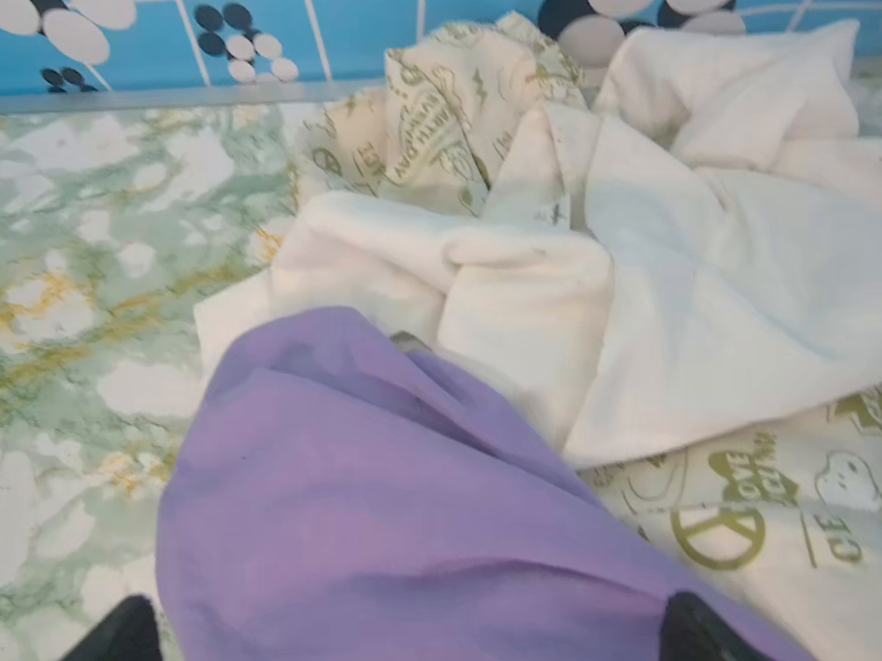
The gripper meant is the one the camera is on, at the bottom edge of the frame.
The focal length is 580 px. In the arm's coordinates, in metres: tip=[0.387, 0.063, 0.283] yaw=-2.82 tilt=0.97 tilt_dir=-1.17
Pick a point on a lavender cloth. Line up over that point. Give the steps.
Lavender cloth: at (414, 599)
Going straight down, the gripper lands at: (436, 627)
Error right in the picture ~ -0.008 m
Error up in the picture ~ 0.009 m
Picture right, in the arm's axes = (cos(yaw), sin(yaw)) = (cos(-2.82), sin(-2.82)) = (-0.949, -0.316)
Picture up, in the arm's axes = (-sin(yaw), cos(yaw)) = (0.316, -0.949)
Move = error right * picture right + error up * picture up = -0.008 * (-0.949, -0.316) + 0.009 * (0.316, -0.949) = (0.010, -0.006) m
Target = tip + move = (0.387, 0.063) + (0.010, -0.006) = (0.397, 0.057) m
Length of the move = sqrt(0.010**2 + (-0.006)**2) = 0.012 m
Already lined up (within 0.02 m)? 0.012 < 0.02, so yes
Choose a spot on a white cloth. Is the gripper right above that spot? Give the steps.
White cloth: at (572, 291)
Going straight down, the gripper lands at: (436, 627)
Error right in the picture ~ 0.066 m
Error up in the picture ~ 0.126 m
Picture right, in the arm's axes = (cos(yaw), sin(yaw)) = (cos(-2.82), sin(-2.82)) = (-0.949, -0.316)
Picture up, in the arm's axes = (-sin(yaw), cos(yaw)) = (0.316, -0.949)
Move = error right * picture right + error up * picture up = 0.066 * (-0.949, -0.316) + 0.126 * (0.316, -0.949) = (-0.023, -0.140) m
Target = tip + move = (0.387, 0.063) + (-0.023, -0.140) = (0.364, -0.077) m
Length of the move = sqrt((-0.023)**2 + (-0.140)**2) = 0.142 m
Lined up (within 0.02 m)? 0.142 >= 0.02, so no
